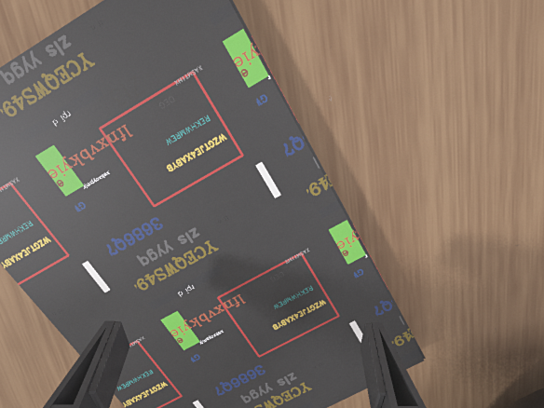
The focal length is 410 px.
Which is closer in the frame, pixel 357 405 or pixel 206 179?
pixel 206 179

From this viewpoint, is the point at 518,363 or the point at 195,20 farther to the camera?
the point at 518,363

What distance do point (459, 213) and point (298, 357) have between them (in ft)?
0.285

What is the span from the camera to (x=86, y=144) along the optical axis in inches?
5.46

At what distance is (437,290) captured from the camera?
17.2cm

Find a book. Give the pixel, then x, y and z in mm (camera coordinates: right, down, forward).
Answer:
(180, 215), at (-33, 4, 147)

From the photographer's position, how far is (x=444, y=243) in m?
0.166

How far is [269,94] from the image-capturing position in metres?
0.135

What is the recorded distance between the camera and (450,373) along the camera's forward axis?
0.605ft

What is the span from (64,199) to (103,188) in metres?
0.014

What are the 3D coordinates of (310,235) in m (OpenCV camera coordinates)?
(0.014, 0.011, 0.150)

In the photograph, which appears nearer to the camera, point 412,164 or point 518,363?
point 412,164

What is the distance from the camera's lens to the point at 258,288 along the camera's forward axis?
15.6 centimetres

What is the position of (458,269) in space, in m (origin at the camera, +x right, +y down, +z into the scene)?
(0.078, 0.027, 0.169)

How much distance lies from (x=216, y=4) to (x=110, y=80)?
4.2cm

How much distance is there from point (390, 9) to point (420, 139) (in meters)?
0.047

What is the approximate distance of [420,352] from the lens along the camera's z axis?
168mm

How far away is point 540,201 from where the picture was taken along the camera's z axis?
16.2 centimetres
